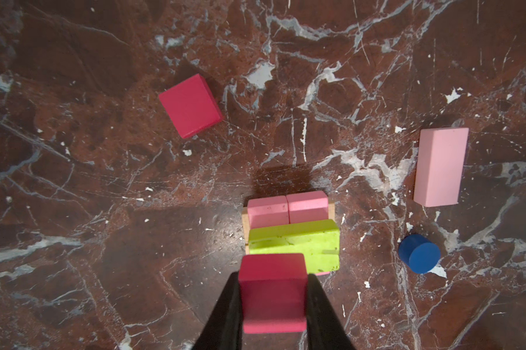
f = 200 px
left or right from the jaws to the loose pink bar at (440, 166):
right
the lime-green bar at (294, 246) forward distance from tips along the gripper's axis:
1.3 in
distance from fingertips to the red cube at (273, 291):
0.4 in
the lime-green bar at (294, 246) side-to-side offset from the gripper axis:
0.4 in right
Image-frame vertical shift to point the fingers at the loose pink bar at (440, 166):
up
